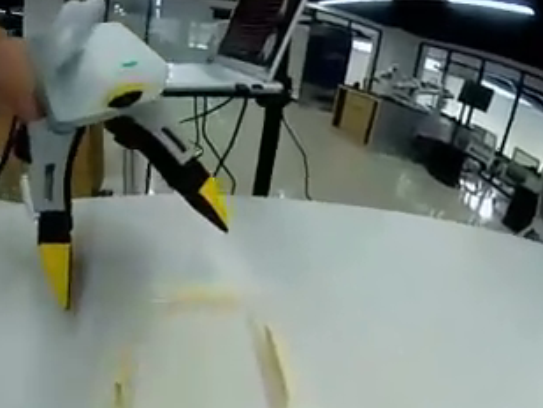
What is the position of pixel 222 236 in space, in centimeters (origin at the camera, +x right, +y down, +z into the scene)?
(-5.4, 3.6, 40.4)

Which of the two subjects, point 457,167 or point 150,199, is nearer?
point 150,199

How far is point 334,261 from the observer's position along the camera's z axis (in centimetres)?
40.8

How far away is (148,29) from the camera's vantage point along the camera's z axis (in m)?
5.20

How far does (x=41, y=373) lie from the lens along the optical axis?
0.19 m

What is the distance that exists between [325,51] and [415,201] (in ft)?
11.26

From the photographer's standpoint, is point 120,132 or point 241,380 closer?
point 241,380

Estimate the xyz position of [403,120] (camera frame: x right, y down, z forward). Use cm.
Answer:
(170.6, -117.1, 455.6)

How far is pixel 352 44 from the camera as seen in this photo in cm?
563.6

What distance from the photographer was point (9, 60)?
0.21 m

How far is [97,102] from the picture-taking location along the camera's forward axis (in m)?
0.20

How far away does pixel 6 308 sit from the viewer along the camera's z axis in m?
0.24

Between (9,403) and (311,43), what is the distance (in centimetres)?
621.4

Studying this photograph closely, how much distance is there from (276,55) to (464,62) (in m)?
5.94

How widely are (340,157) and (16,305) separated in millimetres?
3878

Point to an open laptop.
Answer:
[271, 18]

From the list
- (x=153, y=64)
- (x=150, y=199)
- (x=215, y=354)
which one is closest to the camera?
(x=153, y=64)

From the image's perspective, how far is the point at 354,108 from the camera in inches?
190.52
